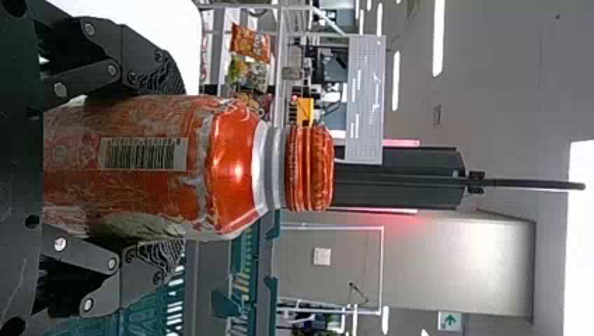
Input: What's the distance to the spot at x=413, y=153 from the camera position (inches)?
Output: approximately 64.9 in
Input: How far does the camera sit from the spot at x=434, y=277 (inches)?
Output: approximately 88.7 in
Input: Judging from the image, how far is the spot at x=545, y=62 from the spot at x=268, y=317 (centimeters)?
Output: approximately 266.1 cm
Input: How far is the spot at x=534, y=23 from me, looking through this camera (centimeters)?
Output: approximately 234.1 cm
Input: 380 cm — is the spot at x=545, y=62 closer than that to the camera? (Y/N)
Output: Y
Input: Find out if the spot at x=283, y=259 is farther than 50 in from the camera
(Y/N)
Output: Y
